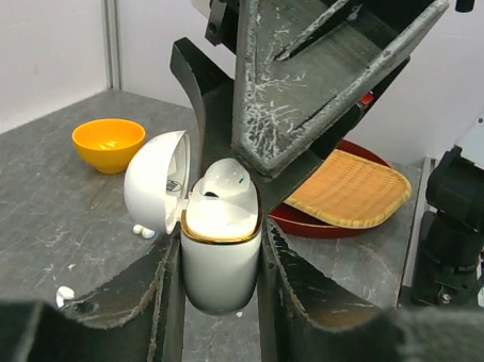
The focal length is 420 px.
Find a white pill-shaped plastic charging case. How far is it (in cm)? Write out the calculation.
Position in the image: (219, 217)
Edge pixels: (151, 139), (253, 286)
Size in the image = √((253 − 151)² + (286 − 139)²) = 179 px
True size ≈ 5.1 cm
Distance from the camera = focal length × true size ÷ size in the image = 420 × 5.1 ÷ 179 = 12.0 cm
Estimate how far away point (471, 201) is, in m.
0.45
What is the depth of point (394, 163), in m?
0.78
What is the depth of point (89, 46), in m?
0.94
